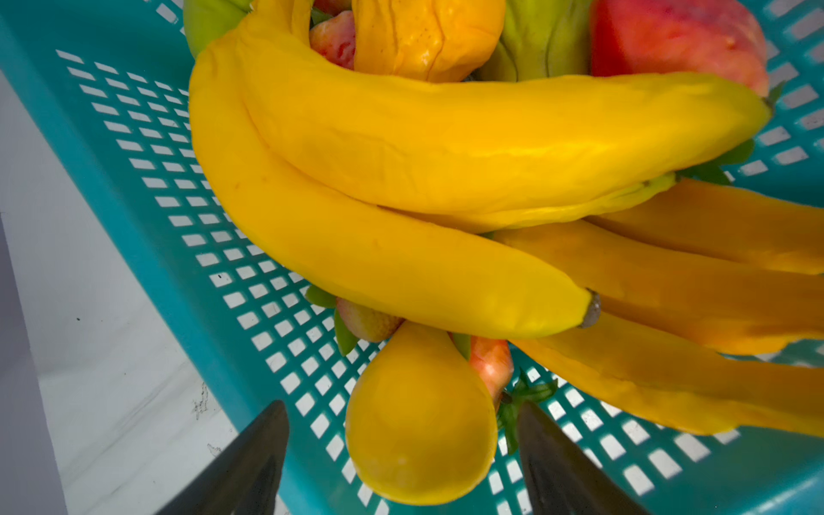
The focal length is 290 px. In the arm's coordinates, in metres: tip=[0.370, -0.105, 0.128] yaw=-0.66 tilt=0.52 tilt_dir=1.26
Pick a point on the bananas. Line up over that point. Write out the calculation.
Bananas: pixel (446, 147)
Spot straight below the gripper: (402, 421)
Error right in the image ≈ 0.014 m
Error up in the image ≈ 0.079 m
Image right, in the arm's axes = (cos(yaw), sin(yaw)) = (cos(-0.66), sin(-0.66)) = (0.790, -0.613)
Image up, in the arm's axes = (-sin(yaw), cos(yaw)) = (0.613, 0.790)
Move = error right × image right + error up × image up = 0.014 × (0.790, -0.613) + 0.079 × (0.613, 0.790) = (0.059, 0.054) m
New position = tip + move = (0.370, -0.105) + (0.059, 0.054) = (0.429, -0.051) m
Distance to move = √(0.059² + 0.054²) = 0.080 m
Lined up before the move (within 0.02 m)? 0.080 ≥ 0.02, so no
